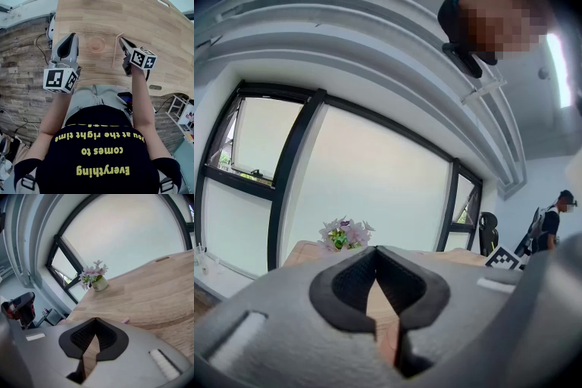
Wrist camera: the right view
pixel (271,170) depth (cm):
60.5
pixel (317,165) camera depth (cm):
75.9
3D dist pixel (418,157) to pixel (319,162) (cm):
94.2
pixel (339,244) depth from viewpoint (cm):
33.4
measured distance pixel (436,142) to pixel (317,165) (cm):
119.3
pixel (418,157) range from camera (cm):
116.9
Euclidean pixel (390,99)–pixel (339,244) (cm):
96.6
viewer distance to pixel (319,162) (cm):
76.5
